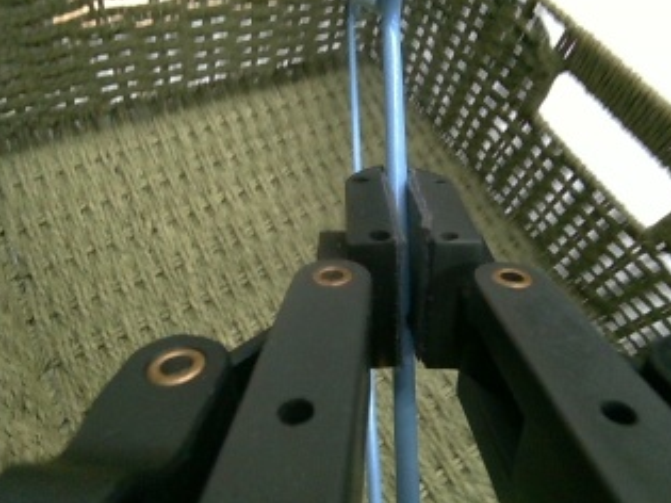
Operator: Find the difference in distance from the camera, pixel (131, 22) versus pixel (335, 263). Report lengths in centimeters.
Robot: It's 17.0 cm farther away.
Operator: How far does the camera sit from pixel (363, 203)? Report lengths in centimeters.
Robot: I'd estimate 10.2 cm.
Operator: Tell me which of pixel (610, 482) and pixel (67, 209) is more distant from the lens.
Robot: I think pixel (67, 209).
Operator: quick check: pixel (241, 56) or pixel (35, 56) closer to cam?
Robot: Pretty sure it's pixel (35, 56).
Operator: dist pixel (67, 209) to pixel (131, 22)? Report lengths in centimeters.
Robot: I'd say 10.5 cm.
